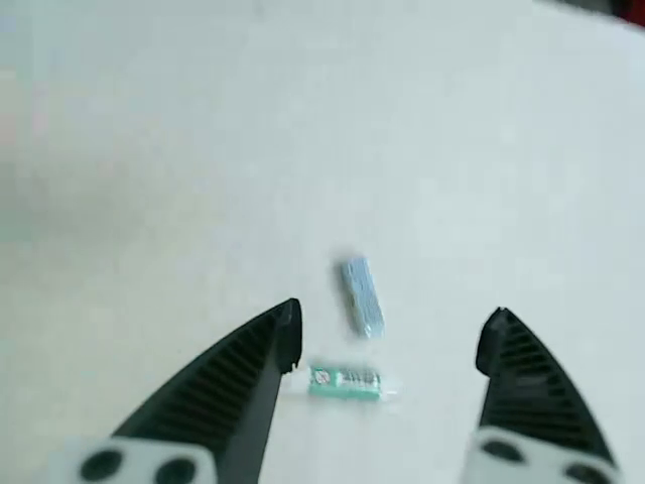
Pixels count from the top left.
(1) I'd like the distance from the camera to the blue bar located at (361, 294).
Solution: About 0.342 meters.
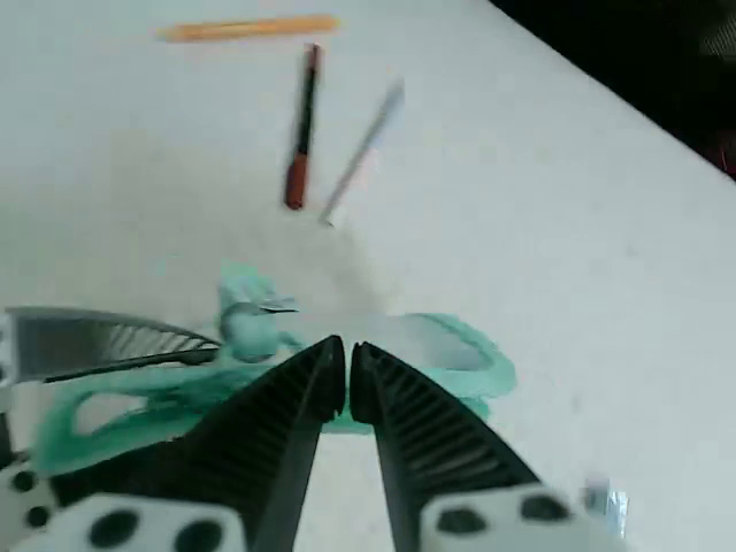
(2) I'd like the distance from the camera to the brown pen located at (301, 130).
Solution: About 0.385 meters.
